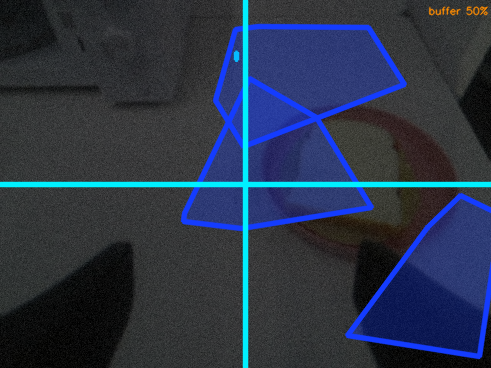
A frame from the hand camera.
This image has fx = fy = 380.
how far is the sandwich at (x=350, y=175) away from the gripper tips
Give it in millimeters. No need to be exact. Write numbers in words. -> two hundred ninety-two millimetres
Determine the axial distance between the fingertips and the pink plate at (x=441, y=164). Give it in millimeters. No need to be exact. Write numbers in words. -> three hundred one millimetres
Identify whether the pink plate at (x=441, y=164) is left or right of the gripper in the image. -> right
